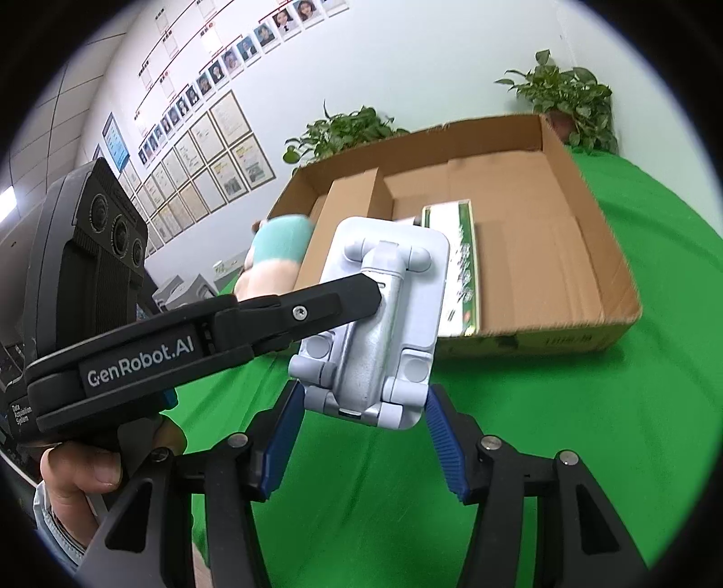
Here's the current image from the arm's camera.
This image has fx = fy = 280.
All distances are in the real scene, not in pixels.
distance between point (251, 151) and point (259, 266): 139 centimeters
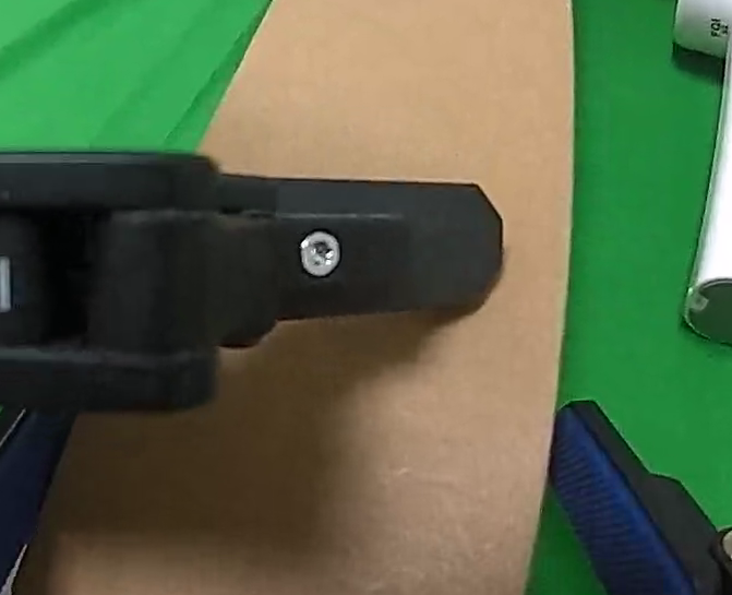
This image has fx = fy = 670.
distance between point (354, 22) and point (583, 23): 12 centimeters
